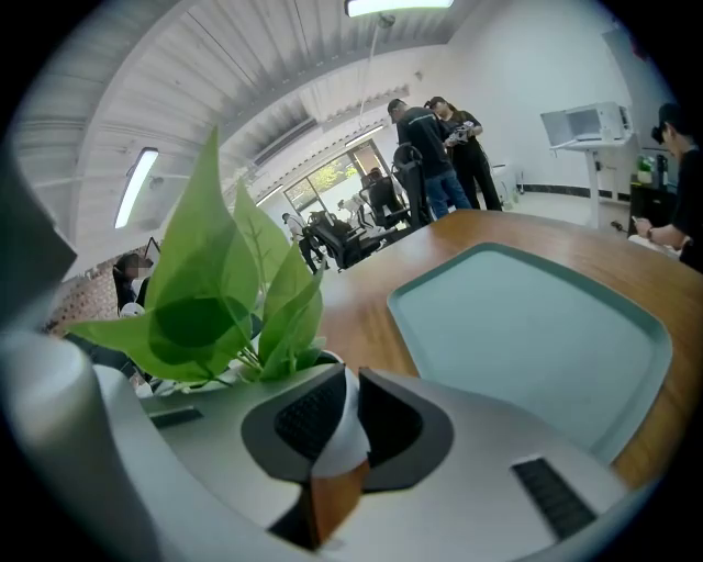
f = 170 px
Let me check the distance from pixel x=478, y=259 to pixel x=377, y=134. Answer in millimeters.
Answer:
The distance is about 6061 mm.
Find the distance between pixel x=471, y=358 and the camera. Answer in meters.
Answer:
I'd estimate 0.16 m.
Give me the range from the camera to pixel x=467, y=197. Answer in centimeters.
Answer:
About 174 cm from the camera.
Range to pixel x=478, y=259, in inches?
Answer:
Estimated at 11 in.
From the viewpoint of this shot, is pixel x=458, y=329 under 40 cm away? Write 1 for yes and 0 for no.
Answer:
1
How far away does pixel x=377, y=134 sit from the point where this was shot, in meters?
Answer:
Roughly 4.20 m from the viewpoint.
